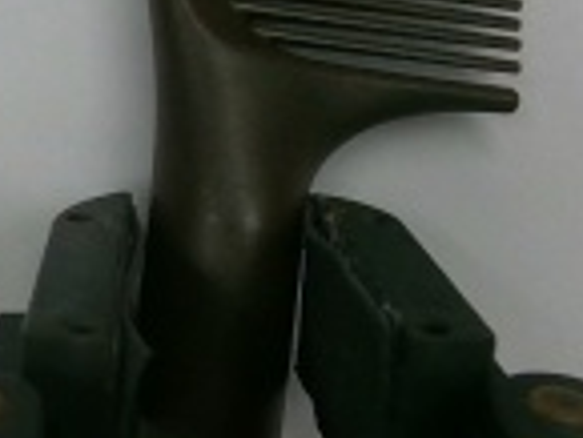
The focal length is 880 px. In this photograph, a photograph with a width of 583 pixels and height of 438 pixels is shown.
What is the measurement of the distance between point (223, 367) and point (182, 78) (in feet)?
0.09

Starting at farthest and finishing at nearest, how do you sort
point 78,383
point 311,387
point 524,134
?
point 524,134 > point 311,387 > point 78,383

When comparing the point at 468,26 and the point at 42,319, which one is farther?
the point at 468,26

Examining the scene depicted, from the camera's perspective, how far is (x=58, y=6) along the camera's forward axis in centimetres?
10.4

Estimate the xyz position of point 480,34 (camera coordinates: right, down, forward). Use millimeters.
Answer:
(19, -19, 94)

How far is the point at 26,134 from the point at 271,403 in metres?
0.04

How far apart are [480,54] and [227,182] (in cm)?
3.1

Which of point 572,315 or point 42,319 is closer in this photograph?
point 42,319

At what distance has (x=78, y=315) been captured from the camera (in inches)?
2.80

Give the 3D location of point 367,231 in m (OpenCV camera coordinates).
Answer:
(0.007, 0.001, 0.088)

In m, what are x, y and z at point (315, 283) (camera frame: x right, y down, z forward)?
(0.002, 0.006, 0.088)

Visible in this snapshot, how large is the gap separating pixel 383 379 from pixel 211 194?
0.02 m

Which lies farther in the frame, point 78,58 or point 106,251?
point 78,58

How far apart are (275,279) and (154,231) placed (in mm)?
13

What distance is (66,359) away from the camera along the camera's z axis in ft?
0.23

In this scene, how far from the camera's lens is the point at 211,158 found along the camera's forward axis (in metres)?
0.08

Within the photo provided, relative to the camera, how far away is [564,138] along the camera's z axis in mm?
121

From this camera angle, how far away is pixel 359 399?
0.257ft

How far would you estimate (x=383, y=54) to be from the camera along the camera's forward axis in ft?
0.29

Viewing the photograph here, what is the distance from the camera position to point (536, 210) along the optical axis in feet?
0.40

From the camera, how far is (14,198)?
0.10 m

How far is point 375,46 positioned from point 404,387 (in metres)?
0.04

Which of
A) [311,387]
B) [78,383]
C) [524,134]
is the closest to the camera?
[78,383]
